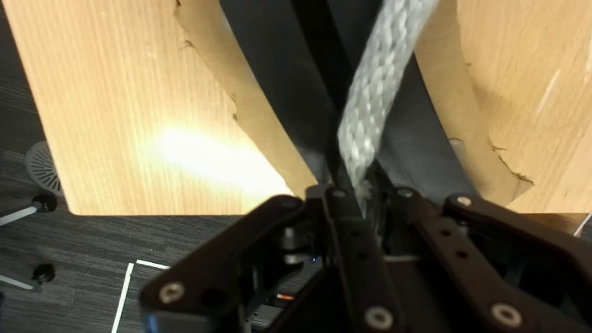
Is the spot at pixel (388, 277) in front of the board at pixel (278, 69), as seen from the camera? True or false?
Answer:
true
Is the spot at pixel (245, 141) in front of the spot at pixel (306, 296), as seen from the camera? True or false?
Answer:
false
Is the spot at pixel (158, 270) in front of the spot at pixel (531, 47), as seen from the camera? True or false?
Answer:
false
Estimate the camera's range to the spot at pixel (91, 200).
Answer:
approximately 247 millimetres
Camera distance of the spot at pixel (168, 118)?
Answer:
approximately 222 millimetres
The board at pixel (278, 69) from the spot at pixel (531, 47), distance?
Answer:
approximately 183 millimetres
